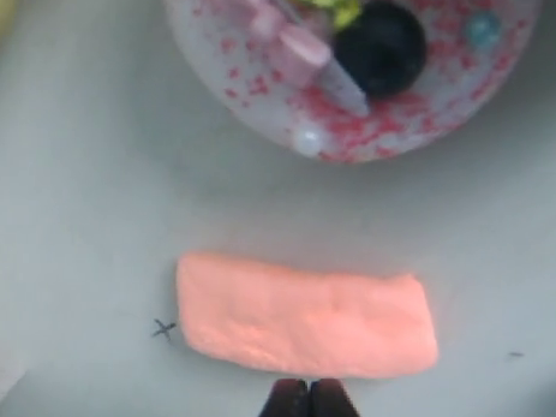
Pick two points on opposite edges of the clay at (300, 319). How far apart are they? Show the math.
Actual span ≈ 7.5 cm
Opposite edges: (178, 306), (435, 334)
Span in the image = √((435 − 178)² + (334 − 306)²) = 259 px
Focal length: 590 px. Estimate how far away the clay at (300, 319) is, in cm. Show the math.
Depth = focal length × actual span ÷ span in the image = 590 × 7.5 ÷ 259 = 17.1 cm
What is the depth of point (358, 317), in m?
0.164
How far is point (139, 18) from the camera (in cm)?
15.0
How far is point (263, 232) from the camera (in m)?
0.171
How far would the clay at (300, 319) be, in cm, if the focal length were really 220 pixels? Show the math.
Depth = focal length × actual span ÷ span in the image = 220 × 7.5 ÷ 259 = 6.4 cm
